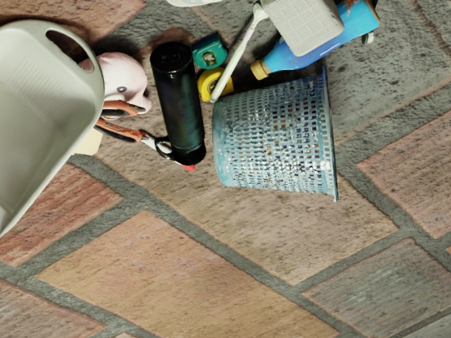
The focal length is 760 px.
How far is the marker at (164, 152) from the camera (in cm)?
137.9
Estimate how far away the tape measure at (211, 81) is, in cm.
127.4
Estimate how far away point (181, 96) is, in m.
1.237
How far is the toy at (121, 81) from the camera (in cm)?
122.7
